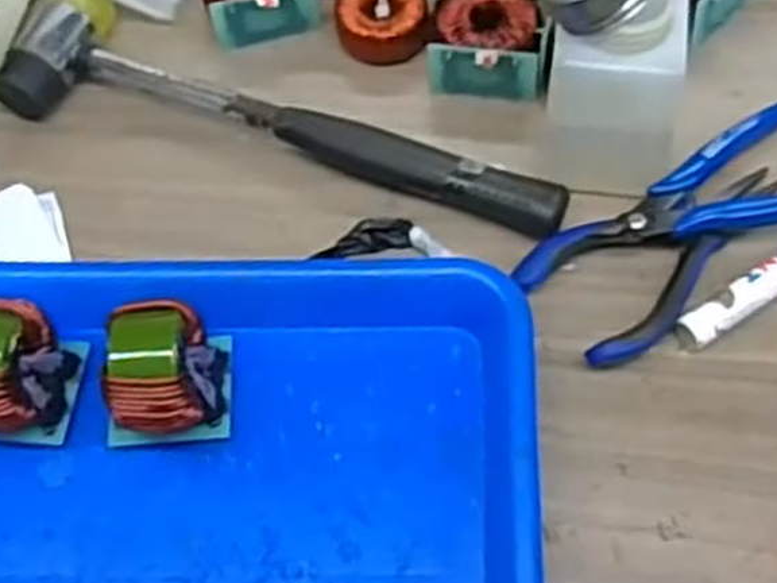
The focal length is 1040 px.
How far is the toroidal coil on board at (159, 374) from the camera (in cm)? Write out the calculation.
Edges: (167, 300), (167, 443)
Real size: about 5.4 cm
Size in the image = 443 - 300 = 143 px
Distance from the camera = focal length * real size / size in the image = 1040 * 5.4 / 143 = 39.3 cm
